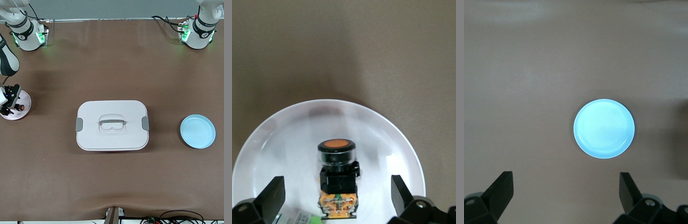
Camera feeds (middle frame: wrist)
In the plane perpendicular to the gripper's axis, the tool must move to align with the white plate at (269, 145) by 6.9 centimeters to the left and 2.5 centimeters up.
The orange switch at (336, 179) lies roughly 0.8 centimeters from the fingertips.
The white plate at (269, 145) lies ahead of the gripper tips, along the gripper axis, by 1.9 centimeters.
